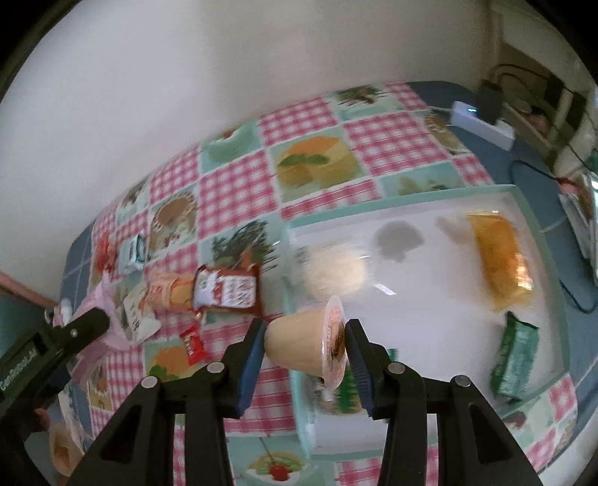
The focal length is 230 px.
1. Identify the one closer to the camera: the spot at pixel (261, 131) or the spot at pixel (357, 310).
That's the spot at pixel (357, 310).
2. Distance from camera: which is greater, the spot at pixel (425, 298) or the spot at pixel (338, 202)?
Farther: the spot at pixel (338, 202)
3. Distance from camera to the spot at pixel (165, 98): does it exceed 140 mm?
yes
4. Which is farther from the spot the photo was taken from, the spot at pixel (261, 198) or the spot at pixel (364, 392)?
Probably the spot at pixel (261, 198).
